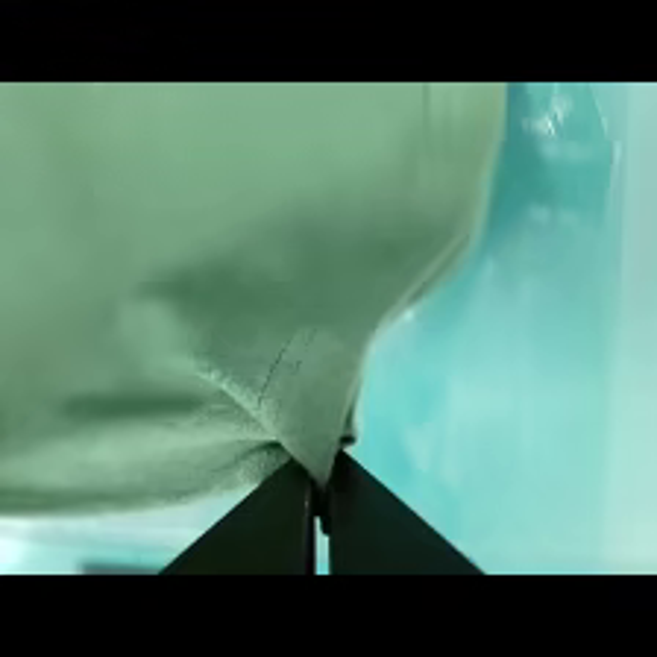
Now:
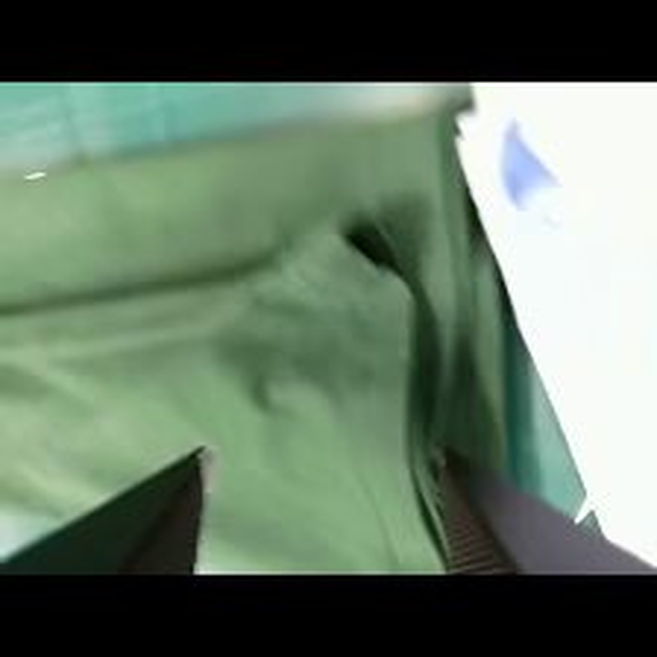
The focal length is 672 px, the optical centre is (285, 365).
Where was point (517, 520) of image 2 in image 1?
on the gripper
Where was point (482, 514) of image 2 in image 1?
on the gripper
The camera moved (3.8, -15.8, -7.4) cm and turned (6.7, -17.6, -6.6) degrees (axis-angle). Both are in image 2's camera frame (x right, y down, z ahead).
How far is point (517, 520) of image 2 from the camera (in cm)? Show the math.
In image 1: it moves with the camera, so can't triangulate
Depth by eye ≈ 12.8 cm
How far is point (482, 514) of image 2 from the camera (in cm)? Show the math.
In image 1: it moves with the camera, so can't triangulate
Depth by eye ≈ 14.2 cm
